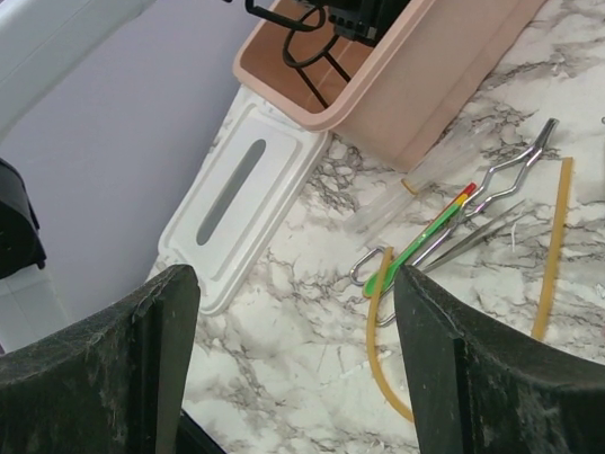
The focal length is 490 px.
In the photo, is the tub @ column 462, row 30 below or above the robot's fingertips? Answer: Above.
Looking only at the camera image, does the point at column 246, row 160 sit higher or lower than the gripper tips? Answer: Higher.
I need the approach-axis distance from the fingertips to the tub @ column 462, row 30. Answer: Approximately 31.1 cm.
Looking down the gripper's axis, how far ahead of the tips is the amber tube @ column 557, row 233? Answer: Approximately 14.9 cm.
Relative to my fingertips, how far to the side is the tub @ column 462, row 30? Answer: Right: 13.7 cm.
